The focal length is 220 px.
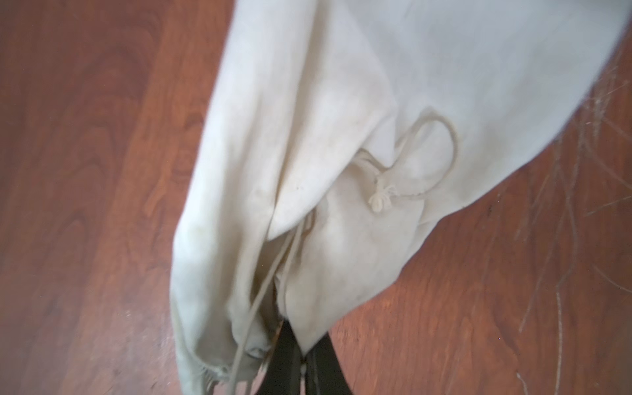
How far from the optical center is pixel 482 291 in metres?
0.167

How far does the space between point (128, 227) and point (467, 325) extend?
0.257 metres

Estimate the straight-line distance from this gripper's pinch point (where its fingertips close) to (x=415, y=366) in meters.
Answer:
0.123

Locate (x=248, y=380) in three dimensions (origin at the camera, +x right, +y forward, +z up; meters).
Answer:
(-0.024, 0.096, -0.075)

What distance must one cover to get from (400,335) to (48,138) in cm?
28.9

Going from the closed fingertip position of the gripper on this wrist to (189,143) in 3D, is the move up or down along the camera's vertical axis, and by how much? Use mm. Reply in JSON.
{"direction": "up", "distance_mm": 86}

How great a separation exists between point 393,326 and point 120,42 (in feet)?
0.934

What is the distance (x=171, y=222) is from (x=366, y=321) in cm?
15.7

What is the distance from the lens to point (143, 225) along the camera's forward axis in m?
0.159

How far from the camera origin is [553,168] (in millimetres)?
177

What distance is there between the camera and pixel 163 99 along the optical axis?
0.166 metres

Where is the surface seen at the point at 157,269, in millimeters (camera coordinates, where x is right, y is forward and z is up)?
(-105, 158, -50)

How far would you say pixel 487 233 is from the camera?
6.71 inches

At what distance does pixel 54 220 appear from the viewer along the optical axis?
0.156 metres

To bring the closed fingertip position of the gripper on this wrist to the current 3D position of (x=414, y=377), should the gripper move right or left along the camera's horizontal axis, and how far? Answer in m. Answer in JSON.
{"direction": "right", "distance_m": 0.079}

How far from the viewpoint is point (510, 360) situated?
0.541 ft

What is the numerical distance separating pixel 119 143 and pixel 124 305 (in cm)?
10.8

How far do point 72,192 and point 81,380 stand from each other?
0.121 meters

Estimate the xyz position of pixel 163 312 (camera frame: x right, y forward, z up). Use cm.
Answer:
(-9.9, 15.6, -7.8)

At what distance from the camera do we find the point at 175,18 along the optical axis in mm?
171

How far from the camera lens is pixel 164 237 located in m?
0.159

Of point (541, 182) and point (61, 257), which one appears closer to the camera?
point (61, 257)

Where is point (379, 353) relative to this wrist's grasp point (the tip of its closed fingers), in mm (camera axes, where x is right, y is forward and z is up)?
(54, 65, -57)
